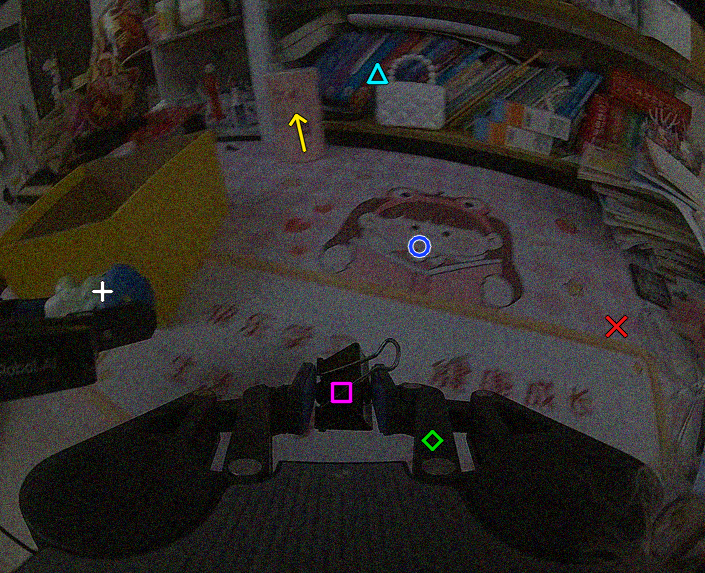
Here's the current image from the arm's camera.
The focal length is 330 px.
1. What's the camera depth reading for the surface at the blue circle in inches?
13.4in
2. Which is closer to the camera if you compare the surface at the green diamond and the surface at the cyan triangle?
The surface at the green diamond
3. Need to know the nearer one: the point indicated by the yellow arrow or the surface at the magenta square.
The surface at the magenta square
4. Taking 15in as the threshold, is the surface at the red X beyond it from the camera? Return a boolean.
False
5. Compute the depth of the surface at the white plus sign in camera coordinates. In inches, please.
5.3in
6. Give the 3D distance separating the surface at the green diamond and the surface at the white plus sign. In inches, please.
6.4in
